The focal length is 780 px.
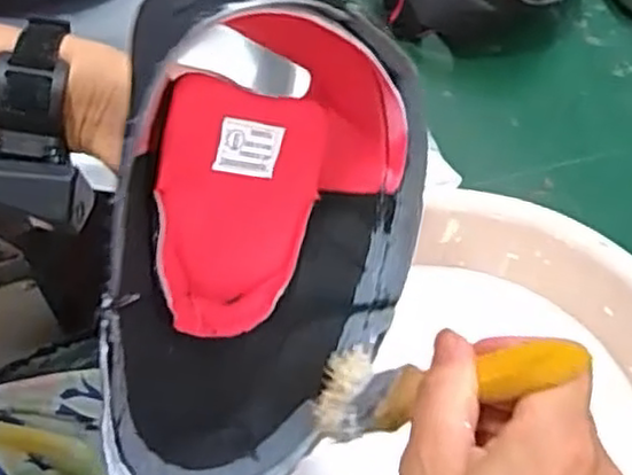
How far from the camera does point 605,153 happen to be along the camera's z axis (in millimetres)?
730

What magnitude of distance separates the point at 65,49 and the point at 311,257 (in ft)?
0.537

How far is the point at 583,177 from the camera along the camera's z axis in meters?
0.723

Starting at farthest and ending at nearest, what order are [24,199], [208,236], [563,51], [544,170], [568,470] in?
1. [563,51]
2. [544,170]
3. [24,199]
4. [208,236]
5. [568,470]

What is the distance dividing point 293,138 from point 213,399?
0.131m

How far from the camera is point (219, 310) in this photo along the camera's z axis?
0.370 metres

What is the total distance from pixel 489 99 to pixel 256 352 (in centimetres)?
45.5

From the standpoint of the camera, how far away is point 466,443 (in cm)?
27.4

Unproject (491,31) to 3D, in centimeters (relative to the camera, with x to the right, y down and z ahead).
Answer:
(16.8, -19.7, 75.6)

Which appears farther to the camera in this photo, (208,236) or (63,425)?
(63,425)

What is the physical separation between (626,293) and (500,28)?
35.6 cm

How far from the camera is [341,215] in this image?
414mm

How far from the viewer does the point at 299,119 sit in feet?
1.220

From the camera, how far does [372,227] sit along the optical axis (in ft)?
1.343

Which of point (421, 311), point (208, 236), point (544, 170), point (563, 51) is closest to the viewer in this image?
point (208, 236)

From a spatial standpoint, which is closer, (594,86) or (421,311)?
(421,311)

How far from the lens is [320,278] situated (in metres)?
0.411

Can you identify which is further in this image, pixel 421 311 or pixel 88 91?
pixel 421 311

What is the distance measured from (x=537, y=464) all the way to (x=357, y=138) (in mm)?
196

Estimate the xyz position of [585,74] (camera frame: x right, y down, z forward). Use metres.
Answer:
(0.267, -0.162, 0.785)

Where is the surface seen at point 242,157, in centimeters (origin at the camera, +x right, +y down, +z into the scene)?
(-3.3, -3.6, 35.4)

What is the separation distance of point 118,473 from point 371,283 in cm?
15.7

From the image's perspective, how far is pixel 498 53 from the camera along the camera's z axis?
0.783 m
